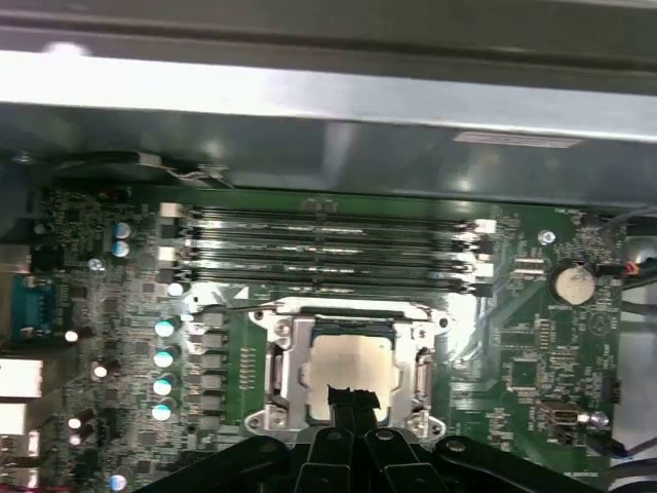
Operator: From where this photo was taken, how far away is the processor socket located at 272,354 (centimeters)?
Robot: around 20.4 cm
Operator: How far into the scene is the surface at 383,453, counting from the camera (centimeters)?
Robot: around 10.4 cm
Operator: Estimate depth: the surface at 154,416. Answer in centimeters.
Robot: around 19.9 cm
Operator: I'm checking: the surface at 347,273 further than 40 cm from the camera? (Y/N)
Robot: N
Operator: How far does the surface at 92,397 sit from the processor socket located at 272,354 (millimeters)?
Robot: around 95 mm
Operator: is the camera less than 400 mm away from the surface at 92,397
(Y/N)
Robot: Y
